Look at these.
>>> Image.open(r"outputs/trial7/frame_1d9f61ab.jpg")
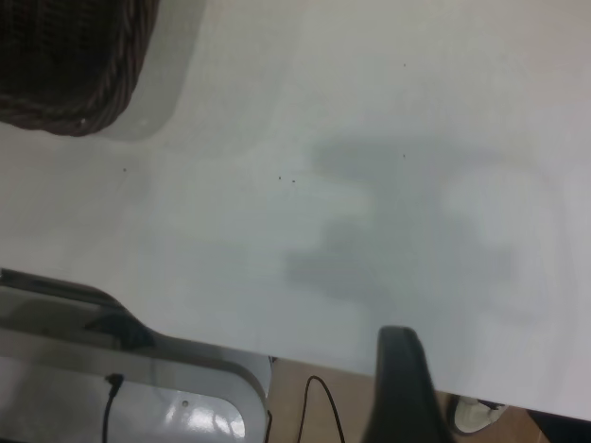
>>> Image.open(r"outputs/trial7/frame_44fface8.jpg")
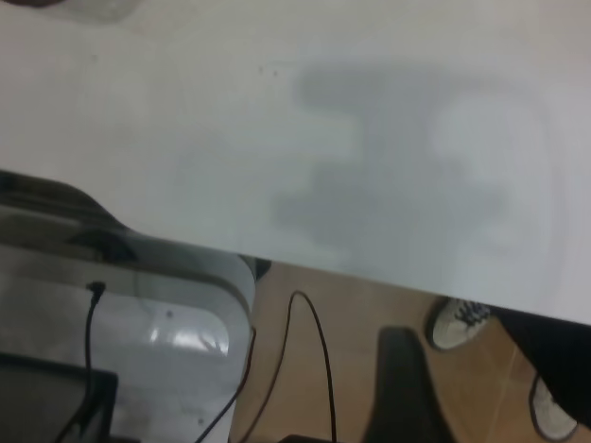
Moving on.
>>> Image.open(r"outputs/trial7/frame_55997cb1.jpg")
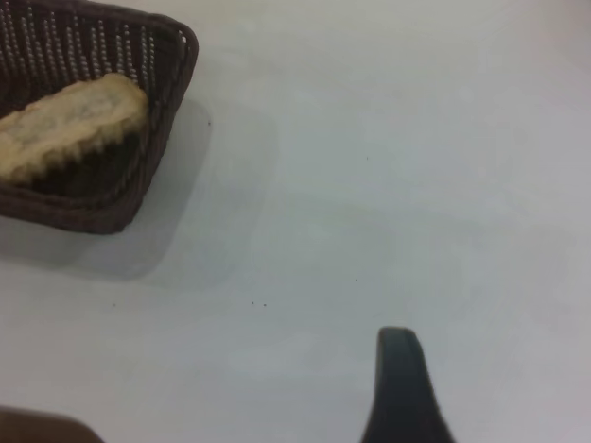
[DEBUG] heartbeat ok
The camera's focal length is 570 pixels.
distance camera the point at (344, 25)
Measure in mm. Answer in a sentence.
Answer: Looking through the camera, the point at (344, 25) is about 629 mm away.
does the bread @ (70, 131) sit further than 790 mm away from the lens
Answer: Nope.
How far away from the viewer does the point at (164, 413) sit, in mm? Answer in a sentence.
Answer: In camera coordinates, the point at (164, 413) has a depth of 411 mm.
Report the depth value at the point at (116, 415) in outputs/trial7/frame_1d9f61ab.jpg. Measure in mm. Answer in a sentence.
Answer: The estimated depth of the point at (116, 415) in outputs/trial7/frame_1d9f61ab.jpg from the camera is 728 mm.
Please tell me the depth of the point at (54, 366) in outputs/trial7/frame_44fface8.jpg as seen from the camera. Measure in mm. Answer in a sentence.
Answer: The distance between the lens and the point at (54, 366) in outputs/trial7/frame_44fface8.jpg is 711 mm.
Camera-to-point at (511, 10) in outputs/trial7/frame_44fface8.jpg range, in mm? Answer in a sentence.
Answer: The photo places the point at (511, 10) in outputs/trial7/frame_44fface8.jpg at a depth of 373 mm.
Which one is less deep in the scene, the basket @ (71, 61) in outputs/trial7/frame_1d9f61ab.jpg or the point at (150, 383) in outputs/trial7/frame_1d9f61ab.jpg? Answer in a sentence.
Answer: Of the basket @ (71, 61) in outputs/trial7/frame_1d9f61ab.jpg and the point at (150, 383) in outputs/trial7/frame_1d9f61ab.jpg, the camera is closer to the basket @ (71, 61) in outputs/trial7/frame_1d9f61ab.jpg.
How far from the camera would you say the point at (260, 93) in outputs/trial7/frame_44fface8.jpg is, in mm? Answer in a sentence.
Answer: The estimated depth of the point at (260, 93) in outputs/trial7/frame_44fface8.jpg from the camera is 382 mm.
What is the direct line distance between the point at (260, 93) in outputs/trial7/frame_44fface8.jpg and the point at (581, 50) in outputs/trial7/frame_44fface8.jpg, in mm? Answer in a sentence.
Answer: The actual distance between the point at (260, 93) in outputs/trial7/frame_44fface8.jpg and the point at (581, 50) in outputs/trial7/frame_44fface8.jpg is close to 211 mm.
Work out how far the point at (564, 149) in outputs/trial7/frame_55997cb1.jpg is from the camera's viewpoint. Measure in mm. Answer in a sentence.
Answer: The distance from the camera to the point at (564, 149) in outputs/trial7/frame_55997cb1.jpg is 553 mm.
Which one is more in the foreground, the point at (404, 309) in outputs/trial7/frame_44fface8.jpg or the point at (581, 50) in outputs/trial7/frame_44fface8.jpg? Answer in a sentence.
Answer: In the depth comparison of the point at (404, 309) in outputs/trial7/frame_44fface8.jpg and the point at (581, 50) in outputs/trial7/frame_44fface8.jpg, the closer one is the point at (581, 50) in outputs/trial7/frame_44fface8.jpg.
